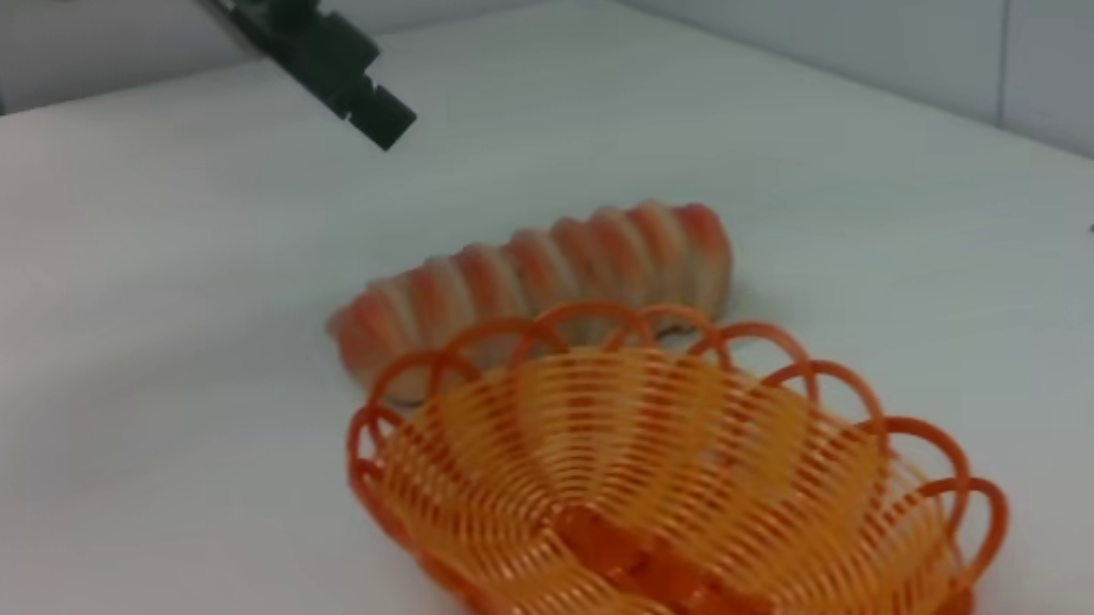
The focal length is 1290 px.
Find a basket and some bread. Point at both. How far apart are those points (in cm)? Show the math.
Basket: pixel (811, 493), depth ~ 34.7 cm
Bread: pixel (533, 277), depth ~ 43.5 cm
Offset across the image ~ 9.9 cm
Depth offset = 43.5 - 34.7 = 8.8 cm
Distance = sqrt(offset across the image**2 + depth offset**2) = sqrt(9.9**2 + 8.8**2) = 13.2 cm
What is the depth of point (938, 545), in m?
0.308
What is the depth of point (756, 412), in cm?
37.4
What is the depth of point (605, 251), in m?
0.451
